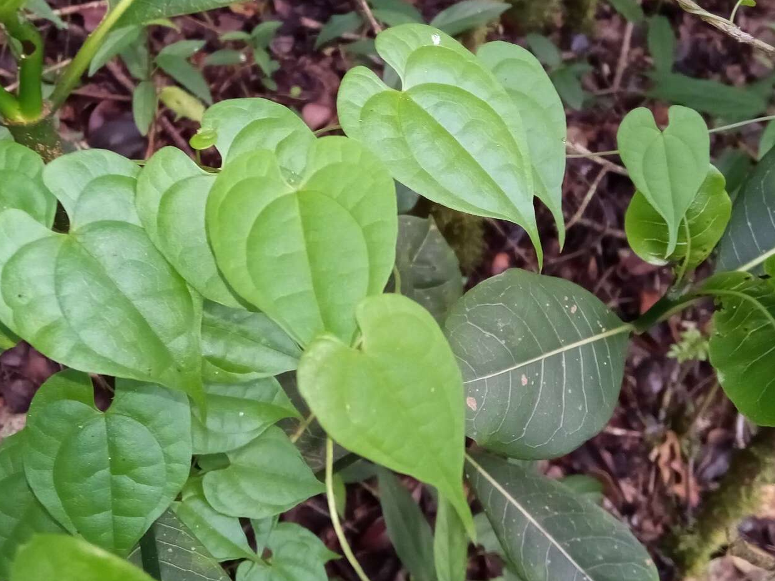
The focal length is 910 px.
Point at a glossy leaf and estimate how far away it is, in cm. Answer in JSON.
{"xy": [92, 283], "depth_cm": 34.3}
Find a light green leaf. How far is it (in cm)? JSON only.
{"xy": [391, 394], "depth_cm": 29.3}
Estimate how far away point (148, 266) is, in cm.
35.0
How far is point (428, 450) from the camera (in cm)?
28.9
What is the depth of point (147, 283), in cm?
34.9
